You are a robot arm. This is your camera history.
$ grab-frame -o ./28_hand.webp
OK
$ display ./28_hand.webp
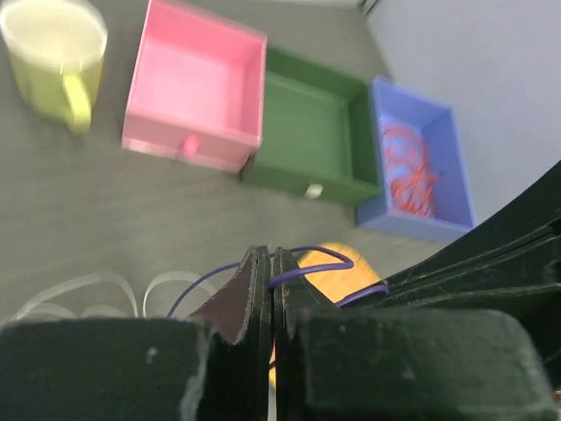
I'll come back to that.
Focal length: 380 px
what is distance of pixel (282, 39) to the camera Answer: Roughly 622 millimetres
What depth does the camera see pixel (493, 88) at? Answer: Roughly 623 millimetres
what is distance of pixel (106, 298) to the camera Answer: Roughly 378 millimetres
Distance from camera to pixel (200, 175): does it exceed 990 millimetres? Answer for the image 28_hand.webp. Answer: No
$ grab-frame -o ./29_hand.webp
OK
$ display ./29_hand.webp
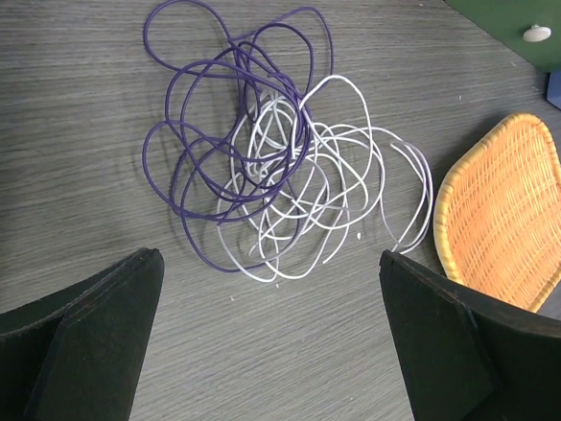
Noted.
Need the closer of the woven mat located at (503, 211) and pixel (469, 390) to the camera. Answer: Pixel (469, 390)
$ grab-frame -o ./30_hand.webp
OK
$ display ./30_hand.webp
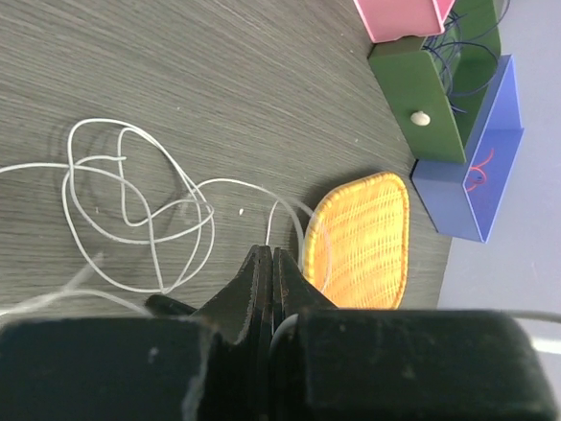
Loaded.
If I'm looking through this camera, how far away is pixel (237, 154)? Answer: Roughly 295 millimetres
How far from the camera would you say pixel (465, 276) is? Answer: Roughly 703 millimetres
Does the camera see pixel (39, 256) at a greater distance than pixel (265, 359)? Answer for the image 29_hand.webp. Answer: No
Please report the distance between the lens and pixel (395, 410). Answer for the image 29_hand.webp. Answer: Roughly 331 millimetres
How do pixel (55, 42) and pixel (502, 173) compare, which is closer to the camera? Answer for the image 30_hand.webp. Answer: Pixel (55, 42)
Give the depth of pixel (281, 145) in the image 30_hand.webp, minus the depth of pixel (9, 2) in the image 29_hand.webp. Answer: 146 millimetres
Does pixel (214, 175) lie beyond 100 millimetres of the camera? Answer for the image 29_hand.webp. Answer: Yes
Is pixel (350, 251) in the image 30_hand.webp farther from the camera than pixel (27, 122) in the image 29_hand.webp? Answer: Yes
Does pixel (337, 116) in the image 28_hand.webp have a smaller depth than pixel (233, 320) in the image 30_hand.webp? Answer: No
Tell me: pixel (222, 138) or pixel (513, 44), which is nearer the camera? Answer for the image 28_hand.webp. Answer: Pixel (222, 138)
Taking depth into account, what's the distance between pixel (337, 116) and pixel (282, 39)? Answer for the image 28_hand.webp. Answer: Roughly 157 millimetres
